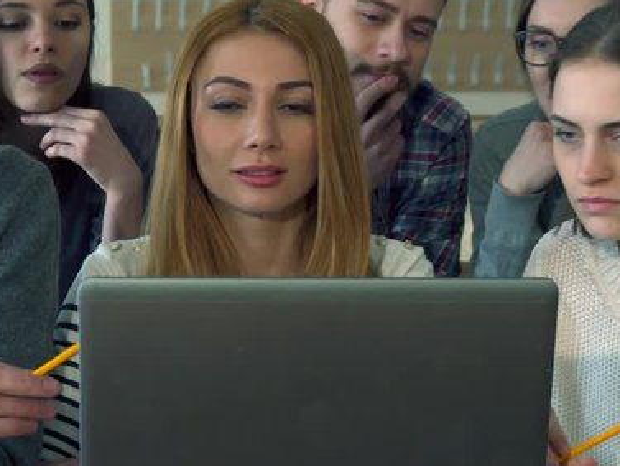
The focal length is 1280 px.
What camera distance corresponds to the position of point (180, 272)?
5.08 feet

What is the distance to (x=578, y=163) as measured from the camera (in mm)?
1452

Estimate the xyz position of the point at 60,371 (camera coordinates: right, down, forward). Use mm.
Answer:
(-294, 163, 1486)

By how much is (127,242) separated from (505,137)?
3.27 feet

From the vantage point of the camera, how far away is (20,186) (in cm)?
152

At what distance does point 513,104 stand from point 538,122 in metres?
1.77

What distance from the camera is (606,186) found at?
144 cm

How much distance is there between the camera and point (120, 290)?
890 mm

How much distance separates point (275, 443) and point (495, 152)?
1582mm

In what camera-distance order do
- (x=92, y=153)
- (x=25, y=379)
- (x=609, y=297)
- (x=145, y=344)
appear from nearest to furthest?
(x=145, y=344)
(x=25, y=379)
(x=609, y=297)
(x=92, y=153)

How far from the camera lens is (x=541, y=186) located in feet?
6.76

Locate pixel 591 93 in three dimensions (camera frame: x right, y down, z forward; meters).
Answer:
(0.32, -0.16, 1.47)

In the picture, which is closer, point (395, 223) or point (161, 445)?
point (161, 445)

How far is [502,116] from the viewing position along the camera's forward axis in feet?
8.11

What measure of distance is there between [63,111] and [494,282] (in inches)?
51.3

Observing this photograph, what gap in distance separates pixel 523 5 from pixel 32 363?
1.23 metres

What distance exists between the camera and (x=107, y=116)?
2251 mm

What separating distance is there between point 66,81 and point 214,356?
1.28 meters

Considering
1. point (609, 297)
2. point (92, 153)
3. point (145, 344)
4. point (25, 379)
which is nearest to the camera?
point (145, 344)

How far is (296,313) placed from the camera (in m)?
0.90

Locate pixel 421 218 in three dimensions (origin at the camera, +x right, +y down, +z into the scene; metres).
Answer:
(0.19, -0.02, 2.16)

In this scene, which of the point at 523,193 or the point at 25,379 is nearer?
the point at 25,379

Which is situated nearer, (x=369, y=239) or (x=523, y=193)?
(x=369, y=239)
